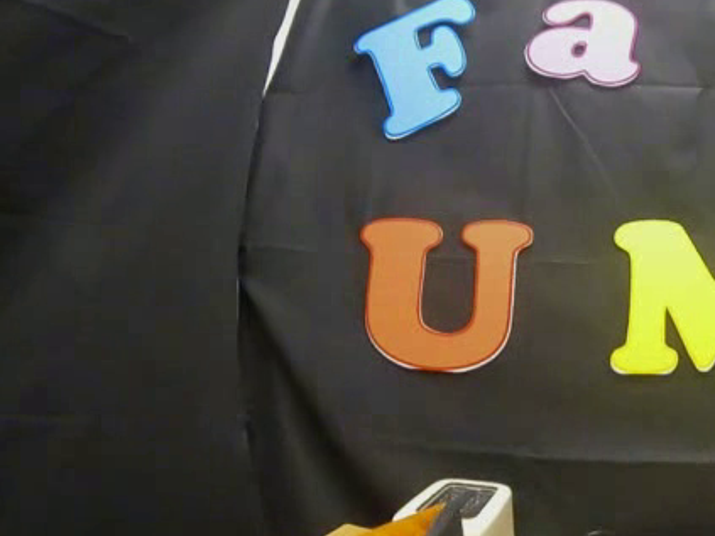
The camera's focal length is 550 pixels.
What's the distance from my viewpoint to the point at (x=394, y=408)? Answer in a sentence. I'd estimate 925 mm.
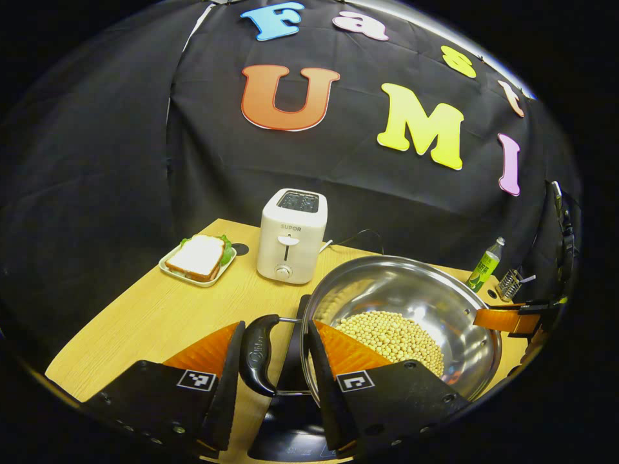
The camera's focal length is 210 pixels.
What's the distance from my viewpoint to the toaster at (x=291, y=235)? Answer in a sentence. I'd estimate 350 mm.
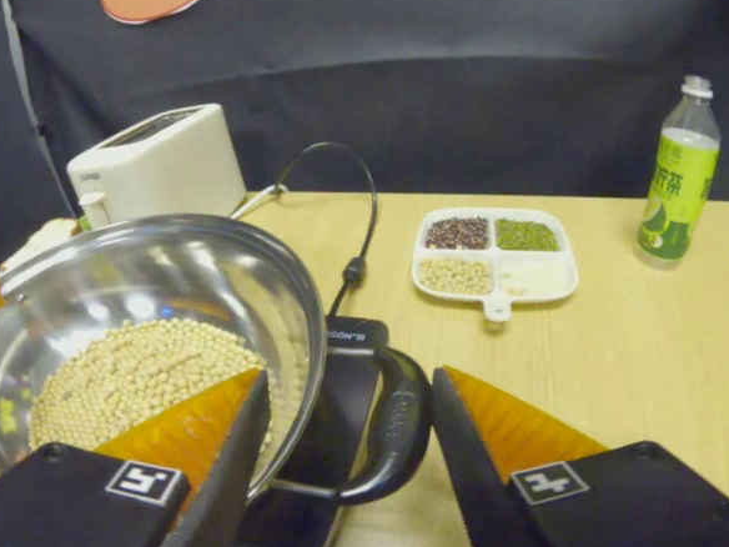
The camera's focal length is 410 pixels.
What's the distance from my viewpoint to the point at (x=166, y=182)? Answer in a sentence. I'd estimate 389 mm.
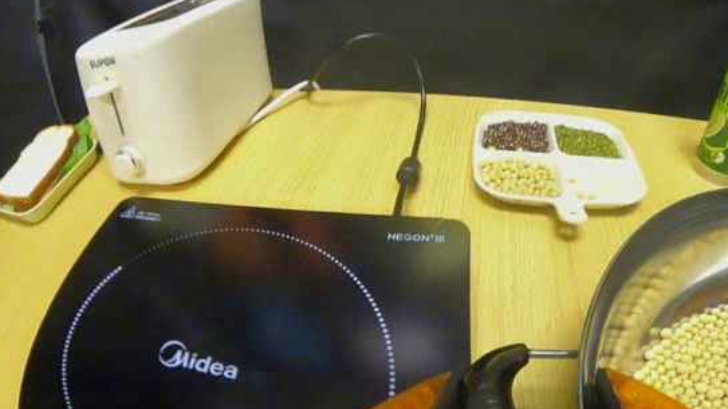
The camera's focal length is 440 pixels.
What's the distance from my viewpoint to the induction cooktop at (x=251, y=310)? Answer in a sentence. I'd estimate 212 mm.
